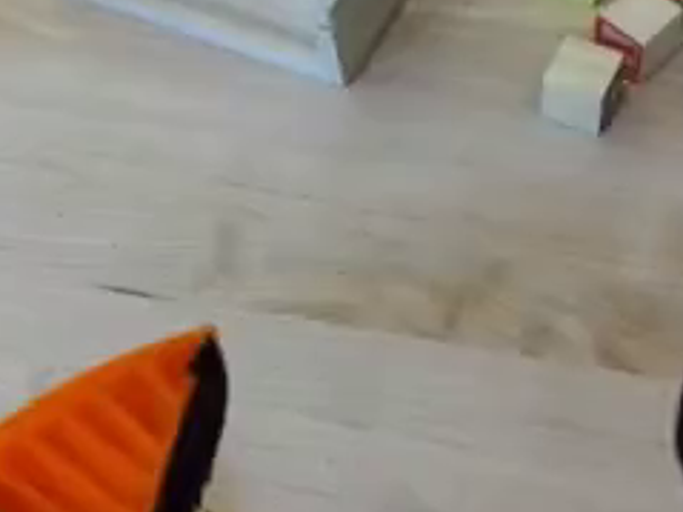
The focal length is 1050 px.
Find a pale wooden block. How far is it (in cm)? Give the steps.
Pixel: (584, 75)
Endpoints: (569, 126), (596, 45)
Size in pixels = sqrt((596 - 569)**2 + (126 - 45)**2) = 85 px
Real size ~ 3.9 cm
Depth = focal length * real size / size in pixels = 1050 * 3.9 / 85 = 48.2 cm
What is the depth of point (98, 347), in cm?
46.9
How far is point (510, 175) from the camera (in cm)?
49.7
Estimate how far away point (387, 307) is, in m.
0.47
